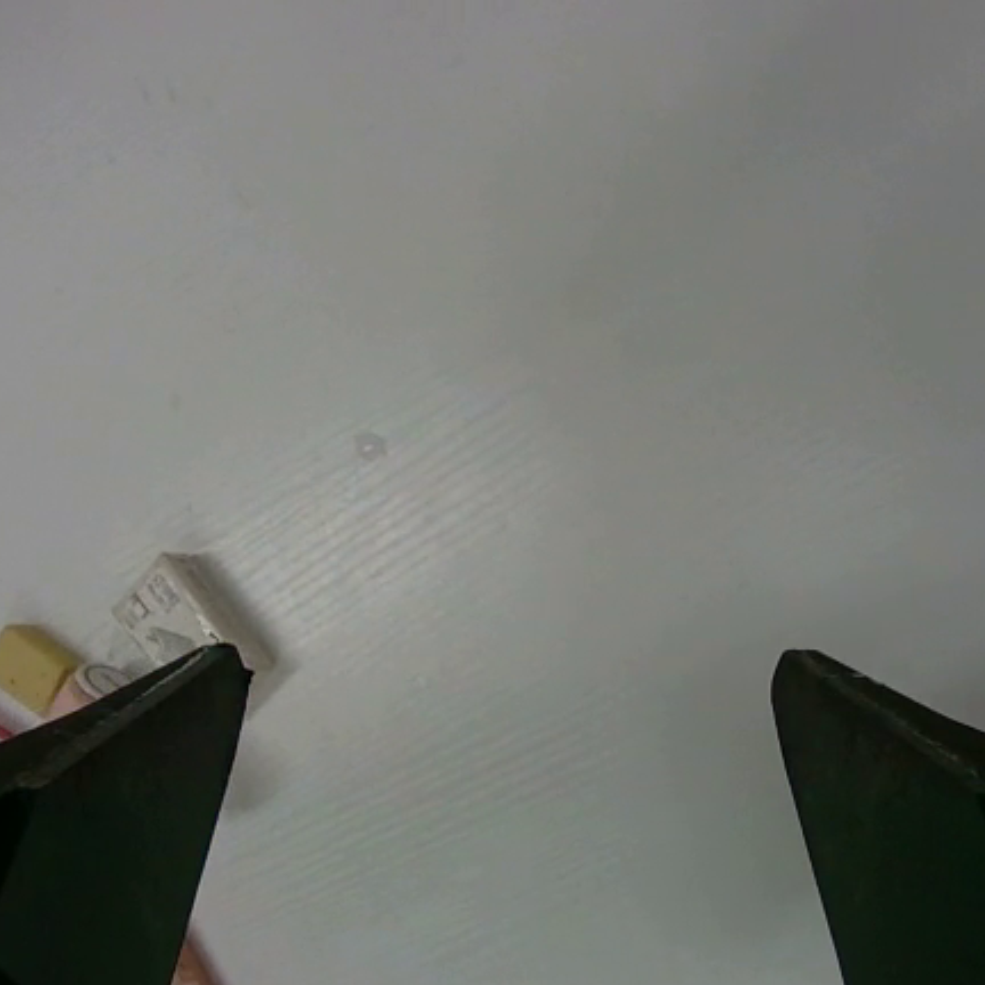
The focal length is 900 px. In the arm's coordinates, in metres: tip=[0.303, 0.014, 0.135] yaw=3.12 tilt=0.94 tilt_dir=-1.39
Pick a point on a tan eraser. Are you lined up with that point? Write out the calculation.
Tan eraser: at (33, 666)
Where the gripper would land if lowered vertically: (626, 632)
Error right in the image ~ -0.216 m
Error up in the image ~ -0.013 m
Image right, in the arm's axes = (cos(yaw), sin(yaw)) = (cos(3.12), sin(3.12)) = (-1.000, 0.022)
Image up, in the arm's axes = (-sin(yaw), cos(yaw)) = (-0.022, -1.000)
Move = error right * image right + error up * image up = -0.216 * (-1.000, 0.022) + (-0.013) * (-0.022, -1.000) = (0.216, 0.008) m
Goal = tip + move = (0.303, 0.014) + (0.216, 0.008) = (0.519, 0.022) m
Length of the move = sqrt(0.216**2 + 0.008**2) = 0.216 m
Lined up (within 0.02 m)? 0.216 >= 0.02, so no
